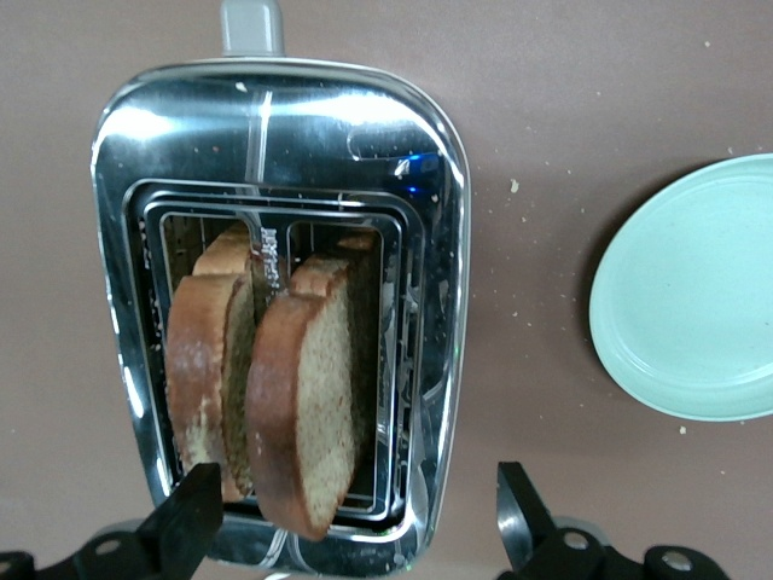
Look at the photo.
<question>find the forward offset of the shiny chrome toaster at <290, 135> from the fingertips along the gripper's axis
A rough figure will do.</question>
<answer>1 cm</answer>
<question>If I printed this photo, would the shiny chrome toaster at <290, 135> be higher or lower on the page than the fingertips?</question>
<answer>Higher</answer>
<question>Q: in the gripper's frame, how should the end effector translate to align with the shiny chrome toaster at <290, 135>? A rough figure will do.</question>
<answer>Left: 3 cm, up: 12 cm</answer>
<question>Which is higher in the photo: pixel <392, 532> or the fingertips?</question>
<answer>The fingertips</answer>
